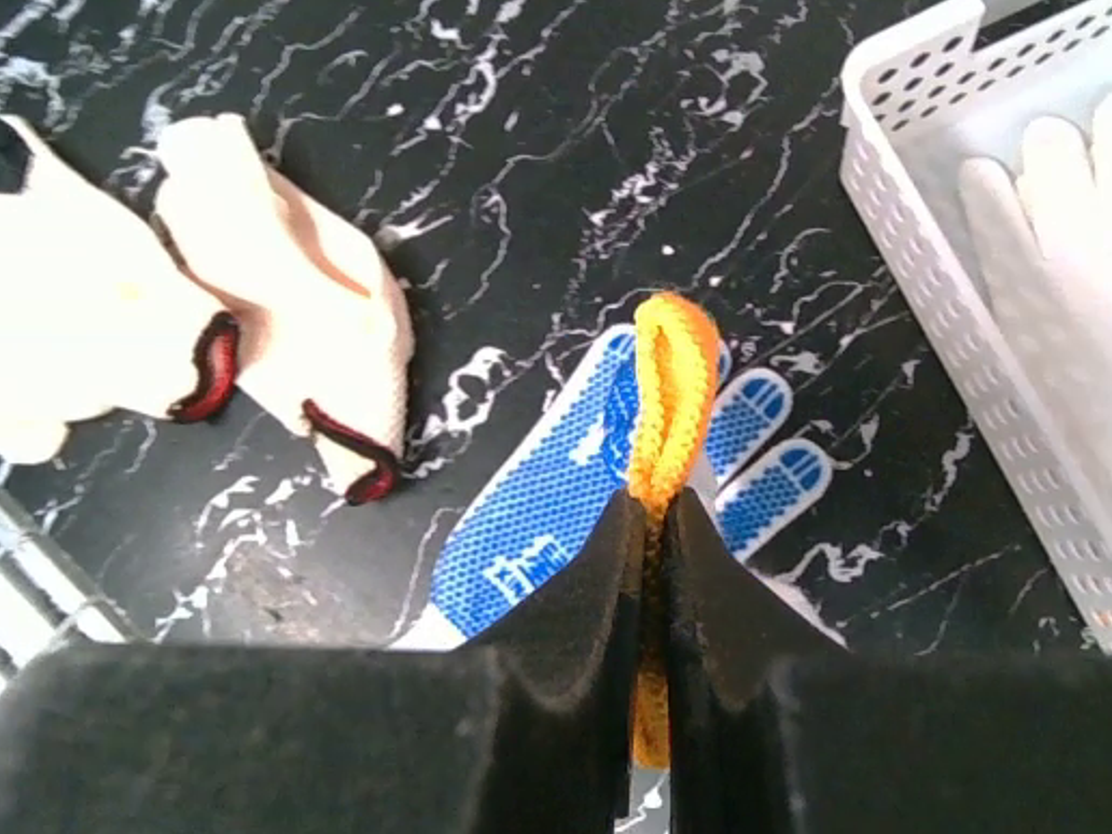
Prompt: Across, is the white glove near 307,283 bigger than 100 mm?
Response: no

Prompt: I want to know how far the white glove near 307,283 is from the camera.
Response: That's 373 mm.

